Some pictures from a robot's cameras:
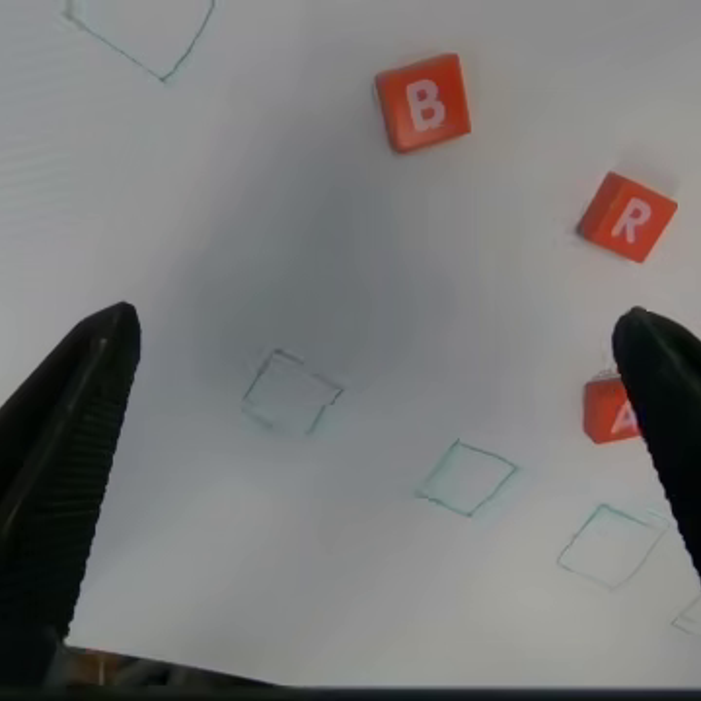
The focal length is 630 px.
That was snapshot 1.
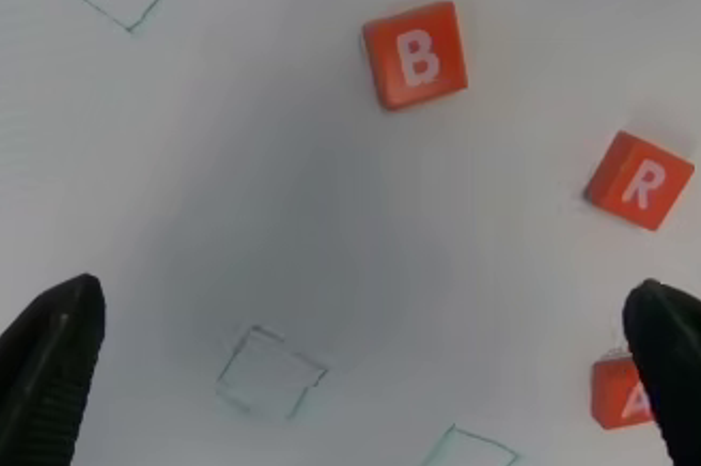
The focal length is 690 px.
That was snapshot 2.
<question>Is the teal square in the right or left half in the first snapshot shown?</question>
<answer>Right.</answer>
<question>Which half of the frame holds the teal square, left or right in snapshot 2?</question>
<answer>Right.</answer>
